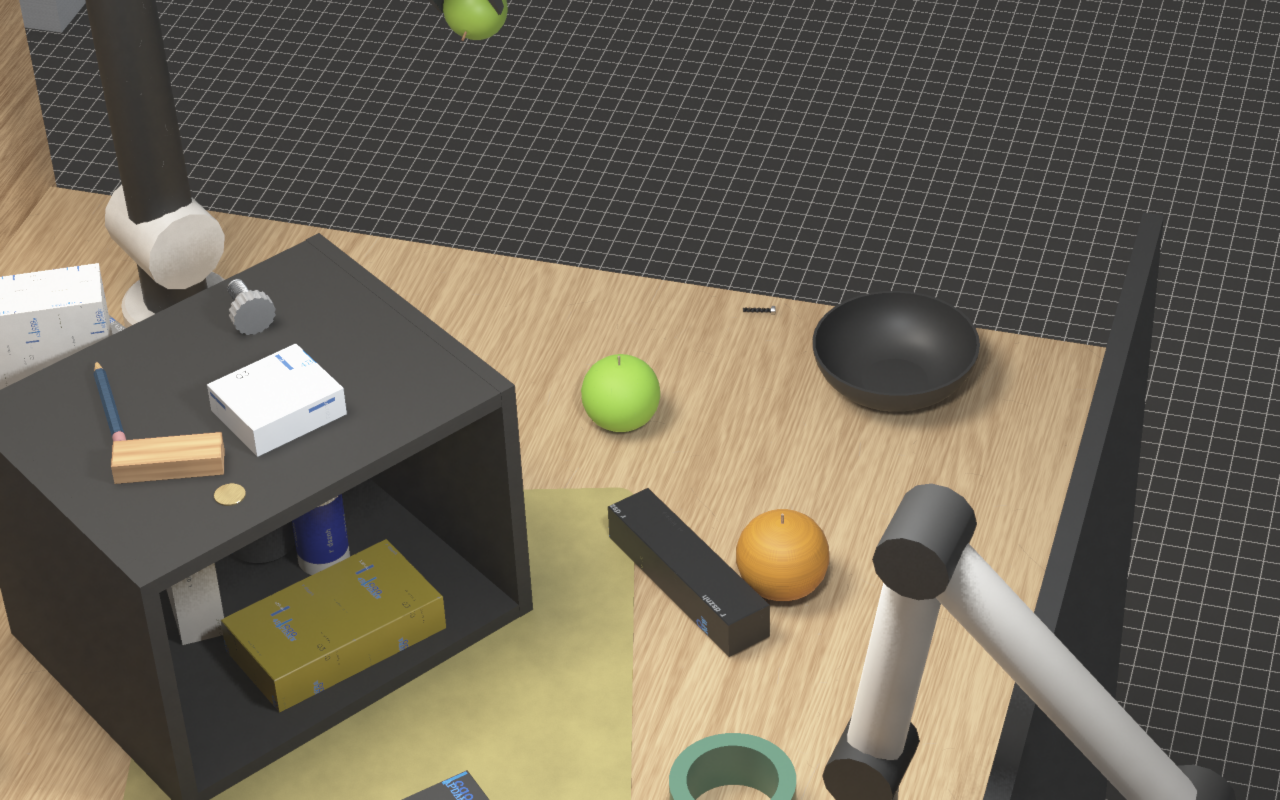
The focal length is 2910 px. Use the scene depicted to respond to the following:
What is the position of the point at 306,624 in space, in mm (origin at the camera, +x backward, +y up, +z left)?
(-2530, -195, 290)

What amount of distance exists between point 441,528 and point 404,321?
23.3 cm

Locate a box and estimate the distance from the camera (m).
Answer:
(333, 624), 2.529 m

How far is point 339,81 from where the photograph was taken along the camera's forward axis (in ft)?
15.531

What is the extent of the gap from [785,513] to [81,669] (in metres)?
0.630

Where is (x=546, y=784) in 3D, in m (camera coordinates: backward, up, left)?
(-2.450, -0.324, 0.079)

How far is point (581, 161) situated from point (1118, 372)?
2043mm

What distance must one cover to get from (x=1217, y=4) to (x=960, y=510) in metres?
2.910

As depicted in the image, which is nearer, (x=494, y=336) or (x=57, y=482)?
(x=57, y=482)

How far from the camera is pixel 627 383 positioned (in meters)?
2.756

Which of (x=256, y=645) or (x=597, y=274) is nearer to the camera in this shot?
(x=256, y=645)

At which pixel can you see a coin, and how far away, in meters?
[229,494], 2.348 meters

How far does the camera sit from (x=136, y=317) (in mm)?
2908

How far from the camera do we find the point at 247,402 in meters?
2.393

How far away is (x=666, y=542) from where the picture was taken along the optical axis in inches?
102.97

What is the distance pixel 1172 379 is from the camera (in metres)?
4.082

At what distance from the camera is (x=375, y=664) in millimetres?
2545

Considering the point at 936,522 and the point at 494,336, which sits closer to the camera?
the point at 936,522

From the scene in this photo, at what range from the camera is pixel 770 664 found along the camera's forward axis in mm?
2553
